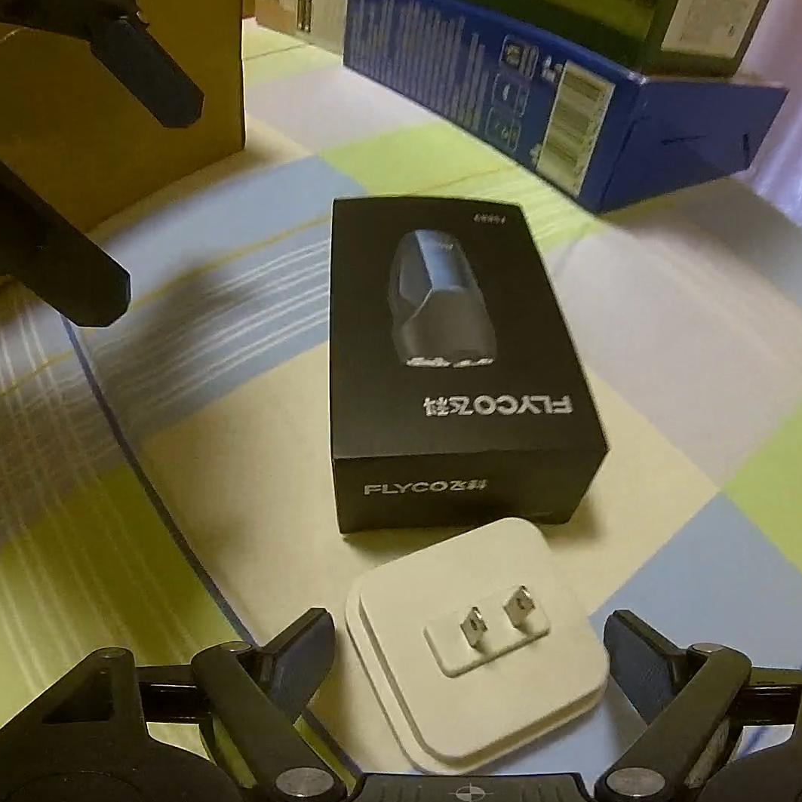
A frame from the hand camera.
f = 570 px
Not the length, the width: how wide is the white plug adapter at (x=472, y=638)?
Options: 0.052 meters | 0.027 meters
0.052 meters
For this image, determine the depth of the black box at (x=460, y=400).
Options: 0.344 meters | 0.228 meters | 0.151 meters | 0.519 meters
0.151 meters
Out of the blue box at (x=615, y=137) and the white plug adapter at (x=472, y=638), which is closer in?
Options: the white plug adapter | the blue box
the white plug adapter
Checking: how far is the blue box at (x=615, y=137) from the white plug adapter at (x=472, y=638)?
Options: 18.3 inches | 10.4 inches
10.4 inches
